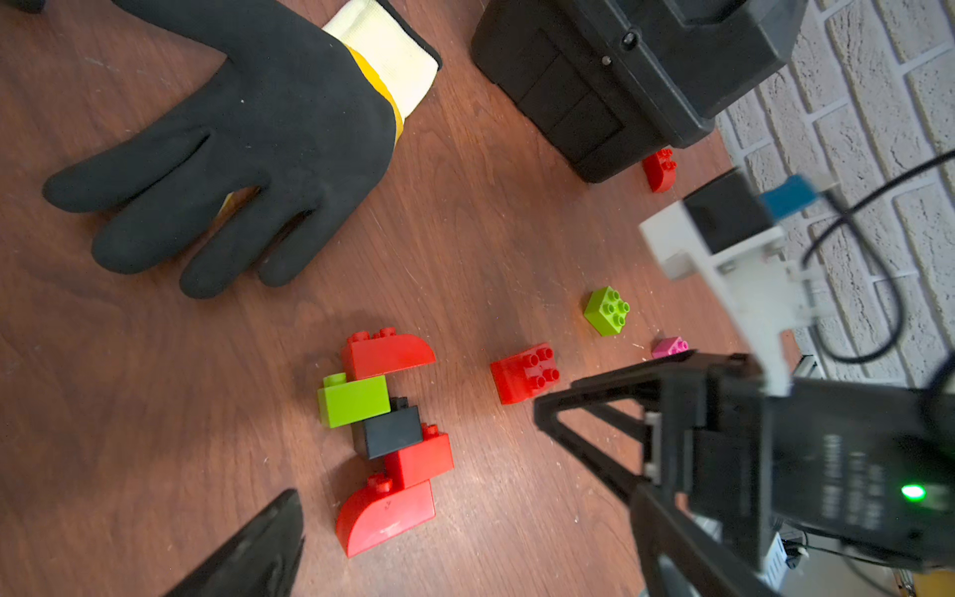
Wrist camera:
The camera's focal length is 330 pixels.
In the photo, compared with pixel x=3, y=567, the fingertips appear higher.
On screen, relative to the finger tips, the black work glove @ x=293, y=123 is higher.
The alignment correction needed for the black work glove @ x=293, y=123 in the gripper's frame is 4.3 inches to the left and 3.5 inches up.
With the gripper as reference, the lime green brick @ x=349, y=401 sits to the left.
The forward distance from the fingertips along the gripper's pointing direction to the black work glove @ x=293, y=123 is 6.7 inches.
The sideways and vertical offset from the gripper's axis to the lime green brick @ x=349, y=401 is 2.4 inches to the left and 1.2 inches down.
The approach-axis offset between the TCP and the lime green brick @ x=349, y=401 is 2.8 inches.
